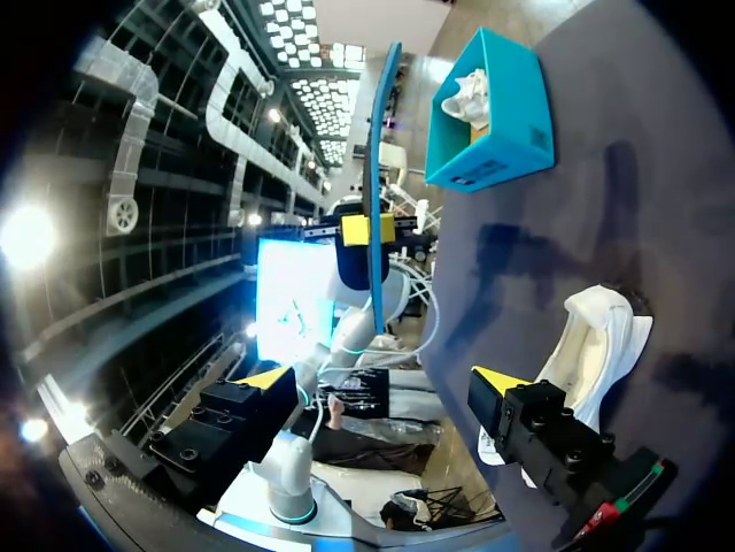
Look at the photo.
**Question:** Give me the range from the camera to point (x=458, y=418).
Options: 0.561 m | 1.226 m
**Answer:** 0.561 m

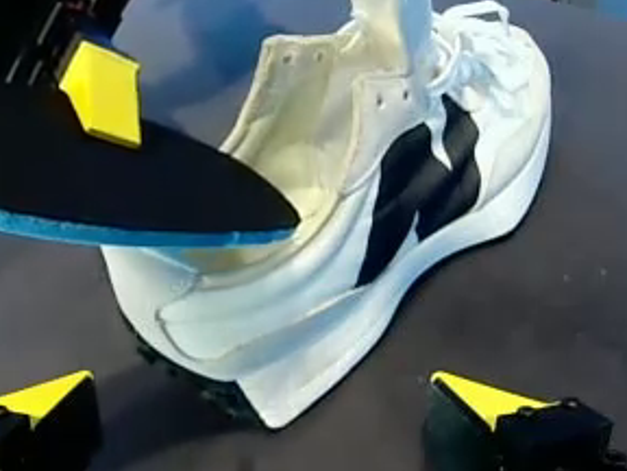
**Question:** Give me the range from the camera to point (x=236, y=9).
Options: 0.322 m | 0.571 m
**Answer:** 0.571 m

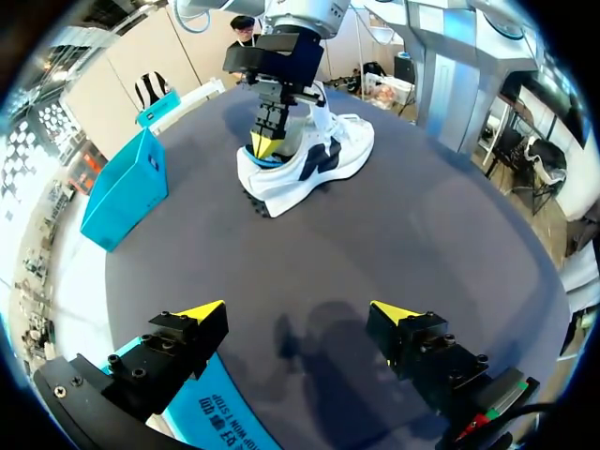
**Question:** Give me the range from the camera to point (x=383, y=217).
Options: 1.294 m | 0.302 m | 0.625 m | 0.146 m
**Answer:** 0.302 m

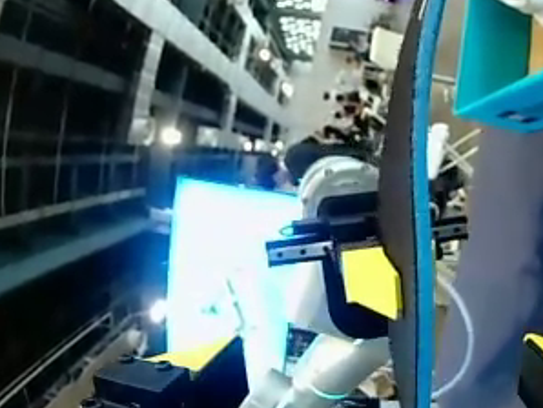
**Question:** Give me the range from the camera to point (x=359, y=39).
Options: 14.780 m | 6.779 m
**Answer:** 6.779 m

